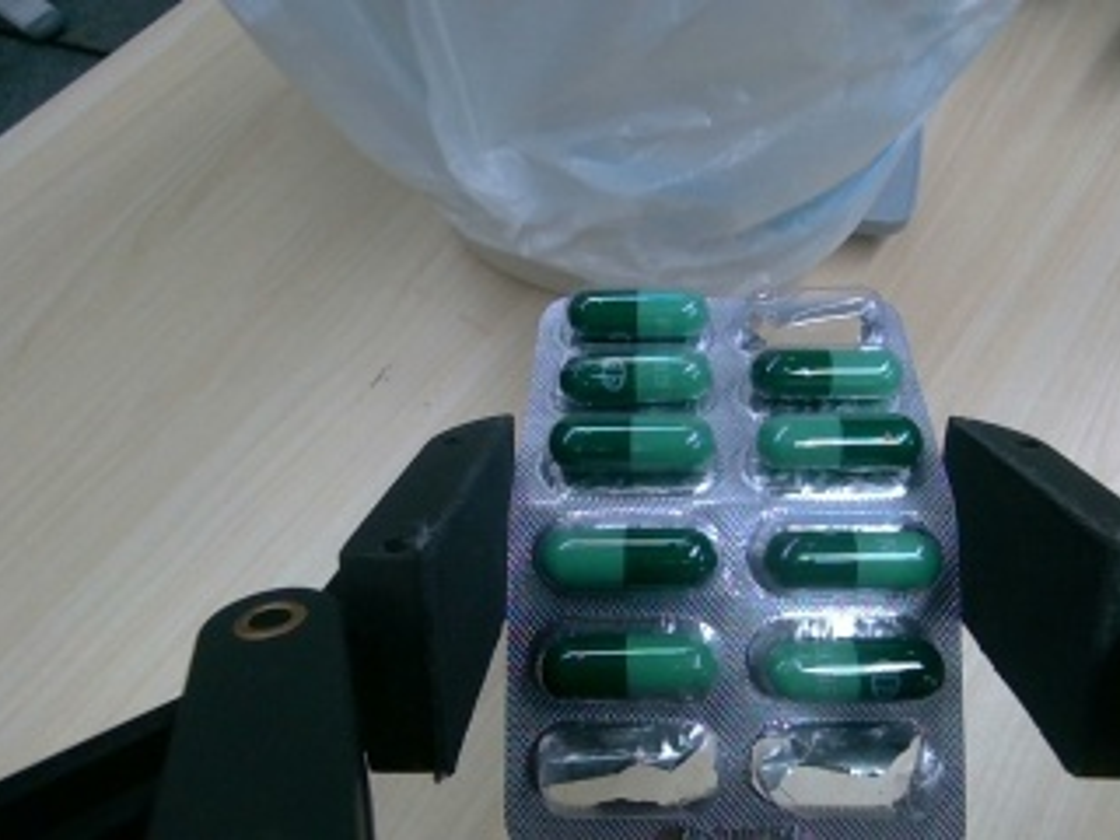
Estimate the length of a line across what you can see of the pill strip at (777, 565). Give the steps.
Actual span ≈ 5.1 cm
Endpoints: (509, 565), (960, 565)
Span in the image = 960 − 509 = 451 px
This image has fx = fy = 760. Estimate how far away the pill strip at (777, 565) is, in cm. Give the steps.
Depth = focal length × actual span ÷ span in the image = 760 × 5.1 ÷ 451 = 8.6 cm
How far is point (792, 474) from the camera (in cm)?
8.9
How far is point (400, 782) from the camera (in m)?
0.270
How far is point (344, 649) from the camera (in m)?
0.062
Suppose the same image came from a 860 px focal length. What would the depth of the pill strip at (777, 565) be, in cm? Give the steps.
Depth = focal length × actual span ÷ span in the image = 860 × 5.1 ÷ 451 = 9.7 cm
